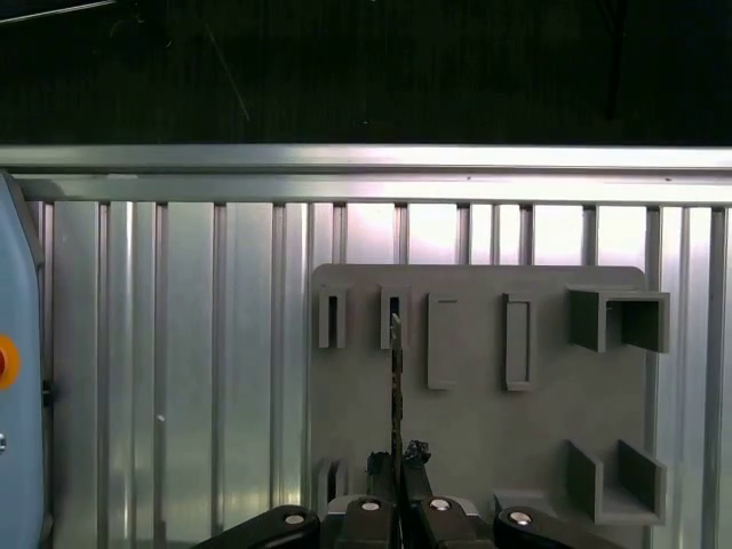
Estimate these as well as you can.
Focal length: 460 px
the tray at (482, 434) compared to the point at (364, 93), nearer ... The tray at (482, 434).
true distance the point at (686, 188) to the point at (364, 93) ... 91.8 cm.
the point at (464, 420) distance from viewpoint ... 28.4 cm.
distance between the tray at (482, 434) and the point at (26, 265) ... 29.8 cm.
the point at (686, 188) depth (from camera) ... 28.1 cm.
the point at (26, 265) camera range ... 27.2 cm.
